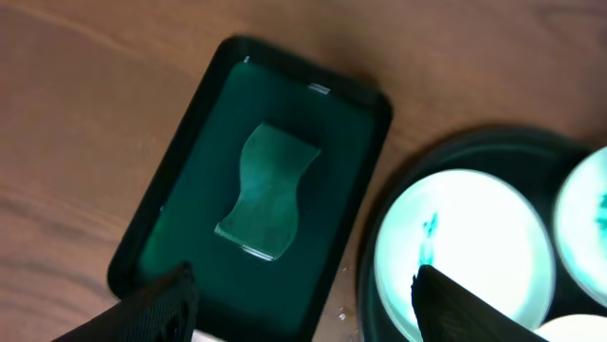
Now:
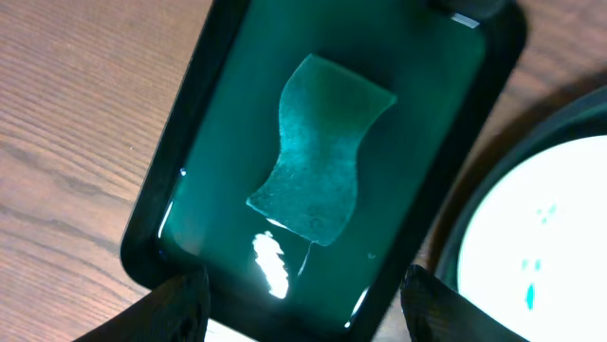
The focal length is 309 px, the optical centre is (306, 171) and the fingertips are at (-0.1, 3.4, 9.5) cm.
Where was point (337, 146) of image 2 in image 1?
[282, 184]
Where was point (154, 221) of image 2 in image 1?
[135, 251]
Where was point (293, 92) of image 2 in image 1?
[250, 148]
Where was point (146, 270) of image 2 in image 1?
[127, 289]
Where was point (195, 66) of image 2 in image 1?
[182, 130]
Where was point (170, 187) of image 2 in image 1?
[152, 222]
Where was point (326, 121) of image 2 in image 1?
[274, 167]
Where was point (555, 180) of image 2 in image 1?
[432, 200]
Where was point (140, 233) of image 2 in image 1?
[125, 260]
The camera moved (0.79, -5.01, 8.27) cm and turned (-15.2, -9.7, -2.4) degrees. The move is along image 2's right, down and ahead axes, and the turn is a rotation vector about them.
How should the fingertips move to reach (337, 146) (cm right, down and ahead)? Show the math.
Match in image 1: (282, 184)
Lens distortion: small
Without the rotation = (282, 184) rotated by (15.2, 9.7, 2.4) degrees = (336, 101)
Shift in y = 101 - 146 = -45 px
Pixels from centre = 101 - 171 = -70 px
Depth = (focal length * move down - pixels from centre * move ahead) / shift = (309 * (-5.01) - (-70) * 8.27) / (-45) = (-1548.09 - (-578.9)) / (-45) = -969.19 / (-45) = 21.5 cm
Right of the camera = (x - centre x) * depth / focal length = (337 - 306) * 21.5 / 309 = 2.2 cm
Down from the camera = (y - centre y) * depth / focal length = (146 - 171) * 21.5 / 309 = -1.7 cm
Offset = (right, down, depth) - fingertips = (2.2, -1.7, 21.5) - (-0.1, 3.4, 9.5) = (2.3, -5.1, 12.0) cm
Between the fingers? no
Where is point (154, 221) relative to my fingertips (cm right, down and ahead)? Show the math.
Match in image 1: (135, 251)
Lens distortion: small
Without the rotation = (135, 251) rotated by (15.2, 9.7, 2.4) degrees = (201, 159)
Shift in y = 159 - 221 = -62 px
Pixels from centre = 159 - 171 = -12 px
Depth = (focal length * move down - pixels from centre * move ahead) / shift = (309 * (-5.01) - (-12) * 8.27) / (-62) = (-1548.09 - (-99.24)) / (-62) = -1448.85 / (-62) = 23.4 cm
Right of the camera = (x - centre x) * depth / focal length = (154 - 306) * 23.4 / 309 = -11.5 cm
Down from the camera = (y - centre y) * depth / focal length = (221 - 171) * 23.4 / 309 = 3.8 cm
Offset = (right, down, depth) - fingertips = (-11.5, 3.8, 23.4) - (-0.1, 3.4, 9.5) = (-11.4, 0.4, 13.9) cm
Between the fingers? no
